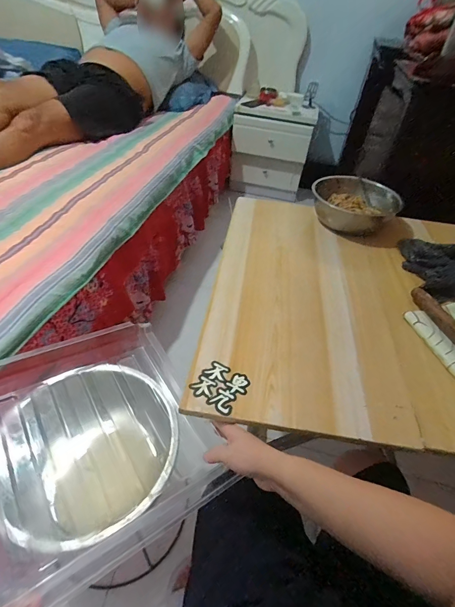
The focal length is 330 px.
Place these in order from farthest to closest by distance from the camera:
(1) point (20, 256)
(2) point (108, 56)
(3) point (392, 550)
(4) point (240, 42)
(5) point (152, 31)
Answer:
(4) point (240, 42) → (5) point (152, 31) → (2) point (108, 56) → (1) point (20, 256) → (3) point (392, 550)

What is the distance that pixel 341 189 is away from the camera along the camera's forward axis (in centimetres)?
93.8

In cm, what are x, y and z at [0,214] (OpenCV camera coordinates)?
(-57.8, -22.7, 83.7)

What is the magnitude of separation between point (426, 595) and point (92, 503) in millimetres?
409

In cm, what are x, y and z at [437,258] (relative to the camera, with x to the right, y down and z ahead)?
(47.5, -10.2, 74.2)

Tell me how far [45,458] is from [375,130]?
1524 millimetres

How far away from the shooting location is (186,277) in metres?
1.53

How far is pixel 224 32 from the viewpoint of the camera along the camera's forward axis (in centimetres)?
178.9

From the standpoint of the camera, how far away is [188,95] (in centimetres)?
170.9

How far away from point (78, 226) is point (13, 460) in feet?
1.89

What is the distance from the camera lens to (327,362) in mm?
556

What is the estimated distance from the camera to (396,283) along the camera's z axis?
73.3cm

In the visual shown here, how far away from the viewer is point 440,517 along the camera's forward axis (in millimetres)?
329

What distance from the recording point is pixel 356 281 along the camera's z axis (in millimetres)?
722

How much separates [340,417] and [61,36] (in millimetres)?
2624

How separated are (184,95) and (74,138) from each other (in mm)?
720

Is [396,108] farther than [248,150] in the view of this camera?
No

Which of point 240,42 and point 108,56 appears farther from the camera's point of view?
point 240,42

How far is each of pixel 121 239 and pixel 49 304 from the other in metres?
0.32

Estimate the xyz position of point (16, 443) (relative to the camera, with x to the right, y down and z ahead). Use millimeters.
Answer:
(-320, 212, 498)

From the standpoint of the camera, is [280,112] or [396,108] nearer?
[396,108]

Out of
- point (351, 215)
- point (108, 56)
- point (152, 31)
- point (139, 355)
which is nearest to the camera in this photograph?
point (139, 355)

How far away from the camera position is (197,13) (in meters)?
1.67
